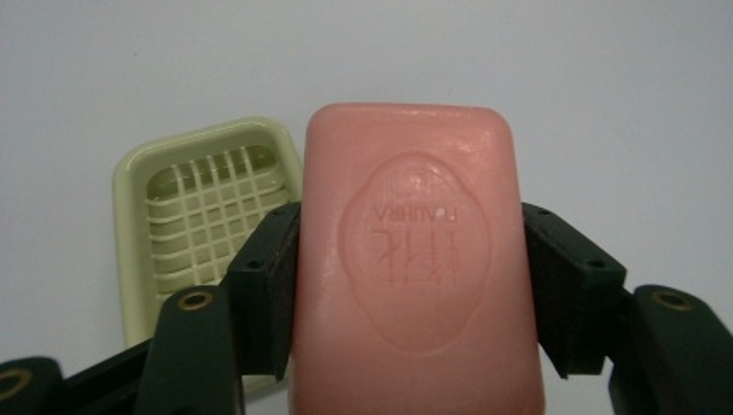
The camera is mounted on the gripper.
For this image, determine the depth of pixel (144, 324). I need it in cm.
around 14.6 cm

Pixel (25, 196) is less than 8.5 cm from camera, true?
no

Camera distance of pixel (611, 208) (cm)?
around 21.4 cm

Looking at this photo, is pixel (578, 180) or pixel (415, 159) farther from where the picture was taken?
pixel (578, 180)

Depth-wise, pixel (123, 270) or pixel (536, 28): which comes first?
pixel (123, 270)

